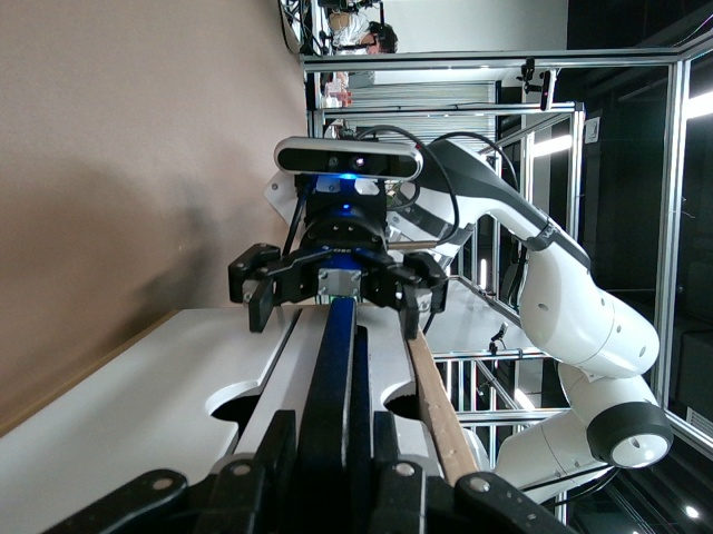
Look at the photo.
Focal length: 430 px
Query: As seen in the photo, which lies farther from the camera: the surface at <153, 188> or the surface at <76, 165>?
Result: surface at <153, 188>
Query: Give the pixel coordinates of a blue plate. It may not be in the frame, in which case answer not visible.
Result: not visible
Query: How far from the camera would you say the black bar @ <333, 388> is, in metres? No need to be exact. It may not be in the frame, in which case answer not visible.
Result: 0.16
